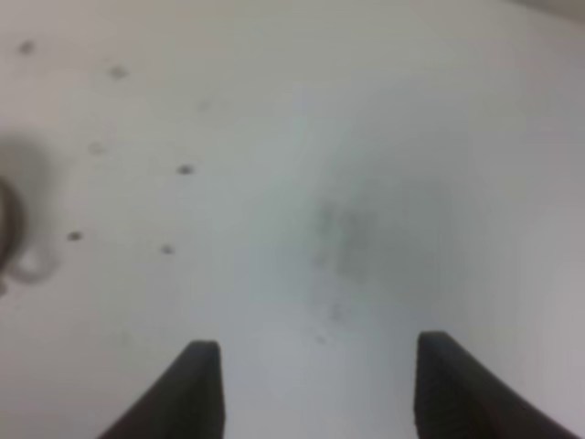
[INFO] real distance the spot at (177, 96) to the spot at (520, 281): 34 centimeters
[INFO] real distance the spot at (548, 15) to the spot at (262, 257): 41 centimeters
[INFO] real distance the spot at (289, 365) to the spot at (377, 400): 7 centimeters
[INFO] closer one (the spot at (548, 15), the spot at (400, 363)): the spot at (400, 363)
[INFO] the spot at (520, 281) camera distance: 49 centimeters
